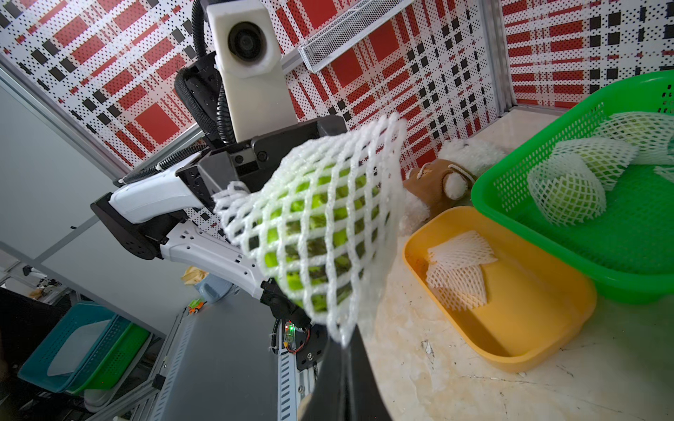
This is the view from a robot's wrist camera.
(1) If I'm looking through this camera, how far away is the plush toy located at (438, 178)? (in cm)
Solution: 50.7
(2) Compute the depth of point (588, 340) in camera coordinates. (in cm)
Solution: 29.0
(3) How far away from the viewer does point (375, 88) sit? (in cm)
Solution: 66.4
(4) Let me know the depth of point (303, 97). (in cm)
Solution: 62.9
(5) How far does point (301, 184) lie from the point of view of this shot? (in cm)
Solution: 9.9
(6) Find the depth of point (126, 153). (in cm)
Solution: 59.9
